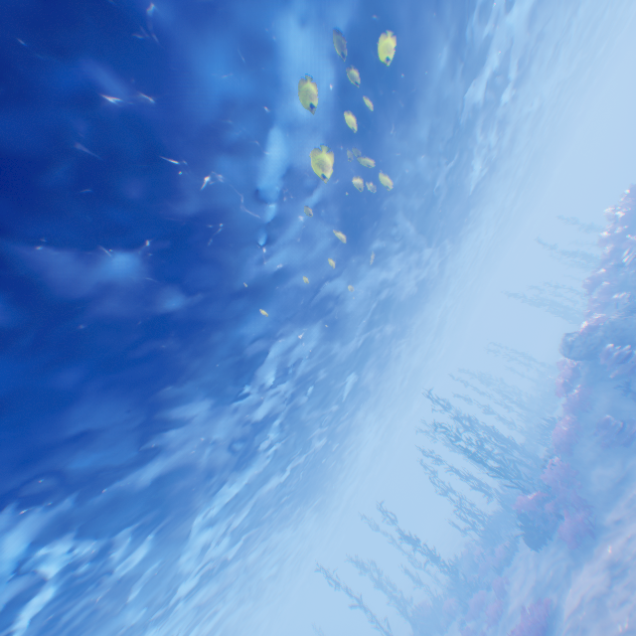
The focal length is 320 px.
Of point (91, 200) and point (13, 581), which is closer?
point (91, 200)

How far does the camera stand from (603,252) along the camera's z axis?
19.7 meters

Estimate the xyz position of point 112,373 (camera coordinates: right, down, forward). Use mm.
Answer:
(-4847, 1303, 7512)

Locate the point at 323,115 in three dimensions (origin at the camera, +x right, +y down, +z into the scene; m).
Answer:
(0.15, -5.58, 8.78)

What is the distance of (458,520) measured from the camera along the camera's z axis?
3753 centimetres

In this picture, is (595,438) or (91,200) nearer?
(91,200)

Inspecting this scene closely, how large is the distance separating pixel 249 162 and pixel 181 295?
3.67 meters

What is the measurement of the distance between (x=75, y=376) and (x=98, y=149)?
4615mm

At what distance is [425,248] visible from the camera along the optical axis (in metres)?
21.2

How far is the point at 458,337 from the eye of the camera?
64.3m

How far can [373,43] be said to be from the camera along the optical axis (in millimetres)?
8930

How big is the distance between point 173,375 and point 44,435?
9.71ft

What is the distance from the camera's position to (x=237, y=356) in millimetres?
10891

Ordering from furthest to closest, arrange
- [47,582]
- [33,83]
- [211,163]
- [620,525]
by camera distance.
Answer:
[620,525] → [47,582] → [211,163] → [33,83]

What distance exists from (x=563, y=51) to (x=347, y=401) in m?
31.6

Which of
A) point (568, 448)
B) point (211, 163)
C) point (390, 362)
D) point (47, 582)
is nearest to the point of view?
point (211, 163)

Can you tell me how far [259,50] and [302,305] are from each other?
25.9ft

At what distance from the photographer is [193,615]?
20000 mm

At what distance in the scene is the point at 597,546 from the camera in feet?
37.5

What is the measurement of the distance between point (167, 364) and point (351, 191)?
330 inches

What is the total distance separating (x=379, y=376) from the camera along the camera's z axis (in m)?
28.0

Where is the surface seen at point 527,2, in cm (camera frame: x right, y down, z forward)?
(1010, -1524, 1536)

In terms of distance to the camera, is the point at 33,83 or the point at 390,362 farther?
the point at 390,362
